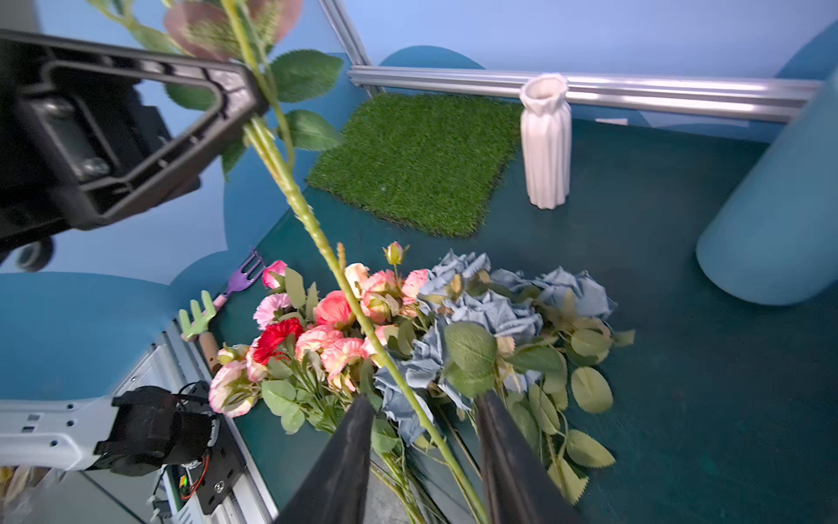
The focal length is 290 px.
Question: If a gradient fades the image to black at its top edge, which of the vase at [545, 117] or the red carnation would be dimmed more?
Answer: the vase

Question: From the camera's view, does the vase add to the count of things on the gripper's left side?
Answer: no

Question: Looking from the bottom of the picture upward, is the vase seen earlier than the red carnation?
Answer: no

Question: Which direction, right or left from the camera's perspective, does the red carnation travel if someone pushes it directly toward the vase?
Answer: right

